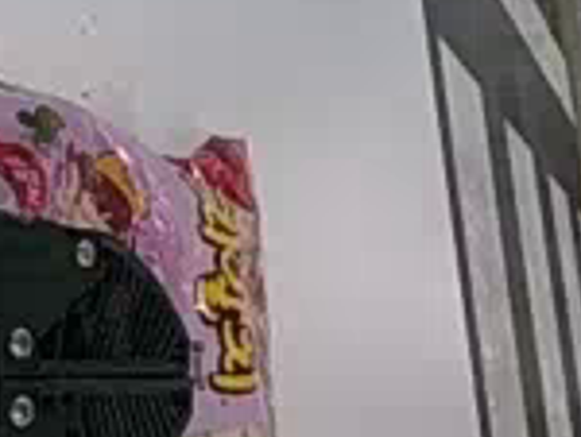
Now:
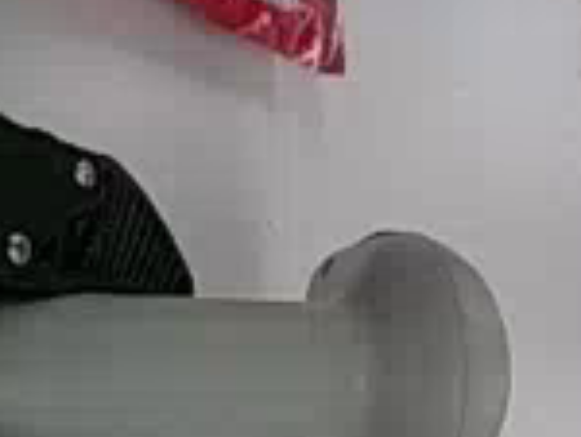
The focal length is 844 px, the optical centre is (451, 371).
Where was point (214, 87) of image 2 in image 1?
out of view
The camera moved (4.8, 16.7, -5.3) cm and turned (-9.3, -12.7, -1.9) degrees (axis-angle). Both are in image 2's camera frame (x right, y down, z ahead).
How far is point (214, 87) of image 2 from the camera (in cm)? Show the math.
In image 1: out of view, so can't triangulate
Depth ≈ 33.6 cm
